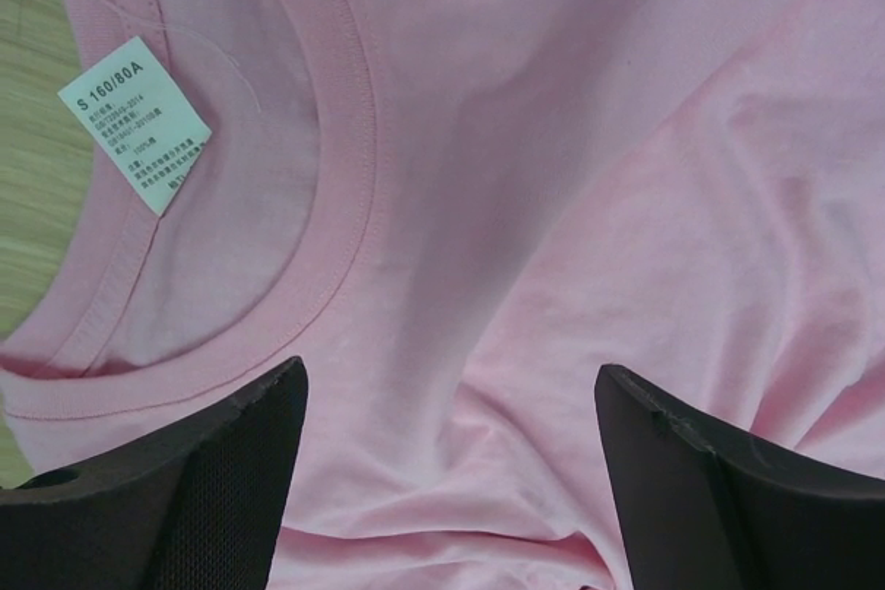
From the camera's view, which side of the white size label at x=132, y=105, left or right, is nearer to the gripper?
Right
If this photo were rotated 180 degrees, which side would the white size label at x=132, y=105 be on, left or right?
Right
